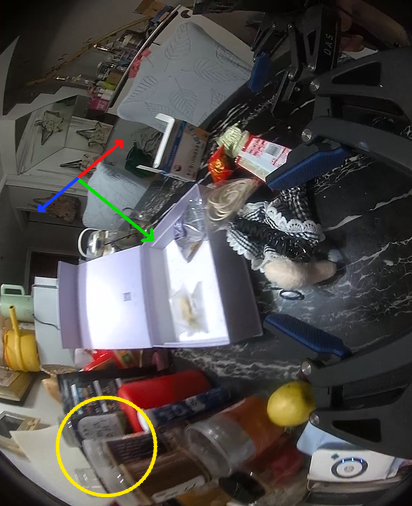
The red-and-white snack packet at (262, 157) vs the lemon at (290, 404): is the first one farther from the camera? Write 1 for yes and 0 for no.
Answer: 1
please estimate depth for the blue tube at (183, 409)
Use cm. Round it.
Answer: 20
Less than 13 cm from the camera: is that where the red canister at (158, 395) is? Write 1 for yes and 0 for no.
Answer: 0
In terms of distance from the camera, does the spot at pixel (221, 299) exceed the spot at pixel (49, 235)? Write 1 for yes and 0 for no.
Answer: 0
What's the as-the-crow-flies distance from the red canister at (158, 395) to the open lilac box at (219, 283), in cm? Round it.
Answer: 20
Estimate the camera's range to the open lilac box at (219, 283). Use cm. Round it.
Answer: 22
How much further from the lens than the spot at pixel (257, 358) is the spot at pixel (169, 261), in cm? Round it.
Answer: 19
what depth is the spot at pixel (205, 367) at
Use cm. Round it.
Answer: 30
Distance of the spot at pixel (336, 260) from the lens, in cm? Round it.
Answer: 17
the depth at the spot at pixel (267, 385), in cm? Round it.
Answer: 21
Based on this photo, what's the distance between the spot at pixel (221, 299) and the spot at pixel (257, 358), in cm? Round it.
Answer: 10
